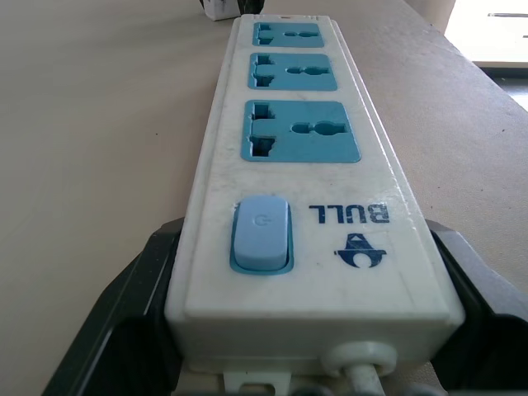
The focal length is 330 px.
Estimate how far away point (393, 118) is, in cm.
17.0
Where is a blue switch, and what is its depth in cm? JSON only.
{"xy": [262, 223], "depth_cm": 6.8}
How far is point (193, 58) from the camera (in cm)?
21.1
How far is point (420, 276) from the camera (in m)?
0.063
